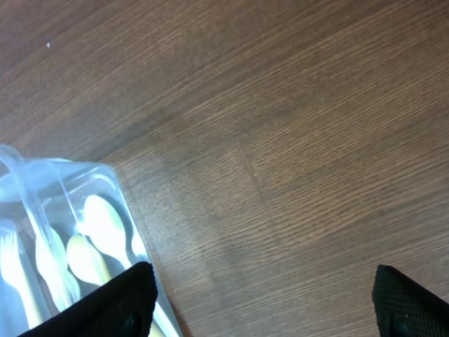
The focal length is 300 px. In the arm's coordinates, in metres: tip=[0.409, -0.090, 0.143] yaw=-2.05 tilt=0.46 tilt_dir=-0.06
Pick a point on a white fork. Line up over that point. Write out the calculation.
White fork: pixel (11, 270)
Spot straight below the gripper: (302, 207)
Offset right in the picture ≈ -0.302 m
Offset up in the picture ≈ -0.079 m
Picture right, in the arm's axes = (cos(yaw), sin(yaw)) = (cos(-2.05), sin(-2.05)) = (-0.461, -0.887)
Picture up, in the arm's axes = (-sin(yaw), cos(yaw)) = (0.887, -0.461)
Move = offset right × picture right + offset up × picture up = -0.302 × (-0.461, -0.887) + (-0.079) × (0.887, -0.461) = (0.069, 0.304) m
Goal = tip + move = (0.409, -0.090) + (0.069, 0.304) = (0.478, 0.214) m
Length of the move = √(0.069² + 0.304²) = 0.312 m
Lined up before the move (within 0.02 m)? 0.312 ≥ 0.02, so no
